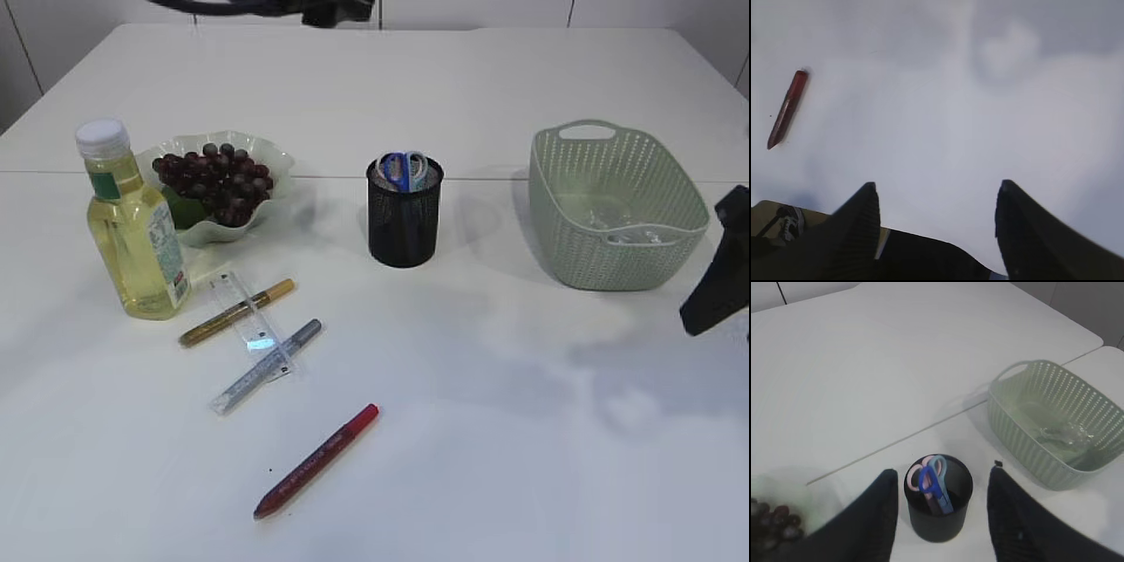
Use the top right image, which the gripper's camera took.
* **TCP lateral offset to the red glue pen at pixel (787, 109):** 174 mm left
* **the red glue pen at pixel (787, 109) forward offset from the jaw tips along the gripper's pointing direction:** 231 mm
